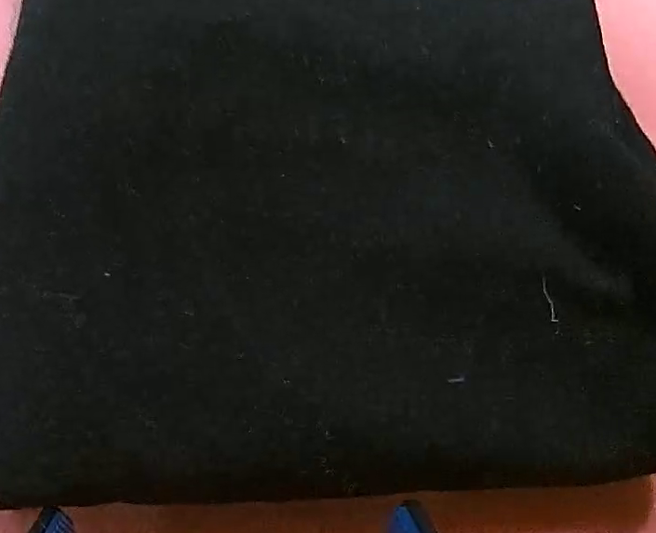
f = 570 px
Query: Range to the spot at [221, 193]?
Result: That's 15.6 centimetres.
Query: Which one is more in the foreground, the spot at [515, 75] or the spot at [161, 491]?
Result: Going with the spot at [161, 491].
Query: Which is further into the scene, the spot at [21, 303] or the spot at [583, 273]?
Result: It's the spot at [583, 273].
